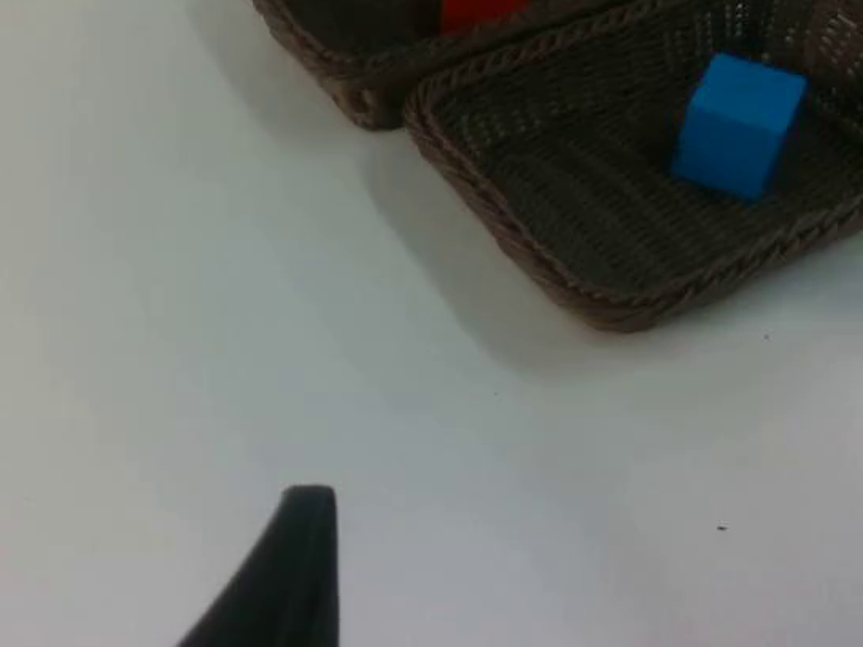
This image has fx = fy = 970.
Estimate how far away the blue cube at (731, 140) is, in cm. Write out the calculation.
Actual size ≈ 6.8 cm
Endpoints: (715, 188), (758, 63)
Apparent size = √((758 - 715)² + (188 - 63)²) = 132 px
Depth = focal length · actual size / apparent size = 970 · 6.8 / 132 = 50.0 cm
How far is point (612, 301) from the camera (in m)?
0.42
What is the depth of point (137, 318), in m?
0.51
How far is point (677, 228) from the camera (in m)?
0.52
